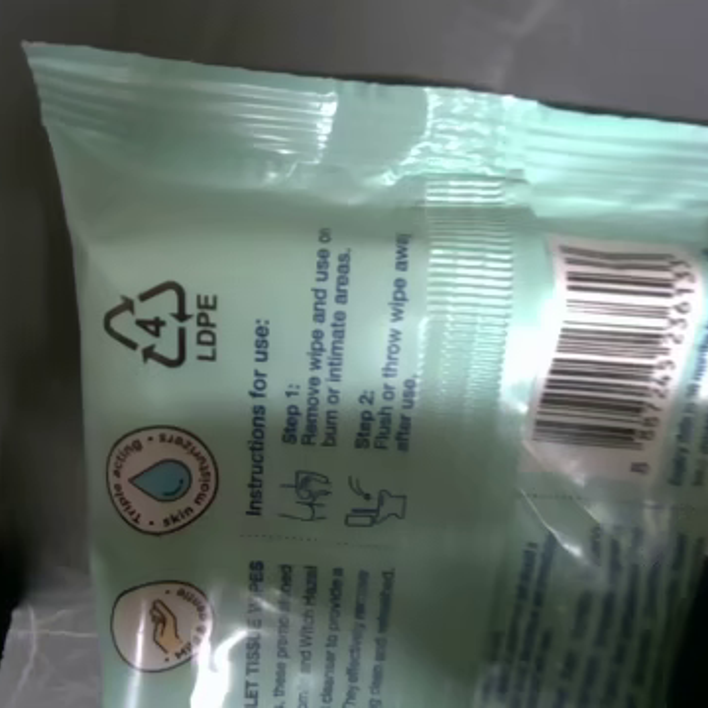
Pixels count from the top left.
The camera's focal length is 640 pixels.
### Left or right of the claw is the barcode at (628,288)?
Right.

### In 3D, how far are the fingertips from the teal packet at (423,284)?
50 mm.

